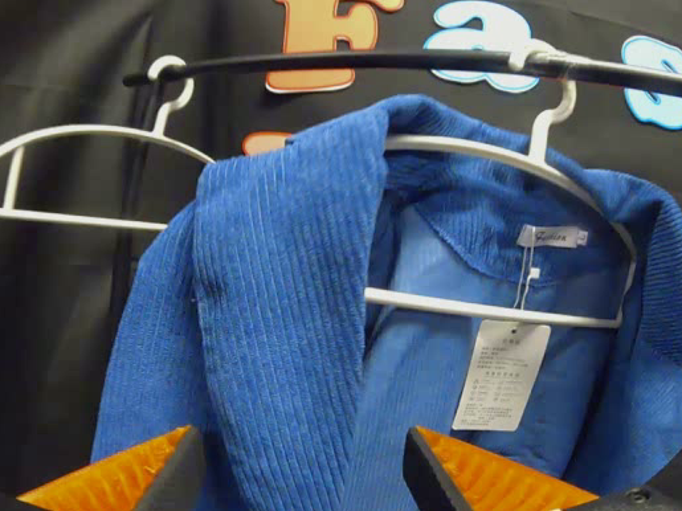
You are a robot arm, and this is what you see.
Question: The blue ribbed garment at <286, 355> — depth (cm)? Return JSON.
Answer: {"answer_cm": 14.9}

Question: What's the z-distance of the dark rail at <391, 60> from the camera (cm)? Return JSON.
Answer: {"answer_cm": 27.0}

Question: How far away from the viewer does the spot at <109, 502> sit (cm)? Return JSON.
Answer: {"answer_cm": 8.2}

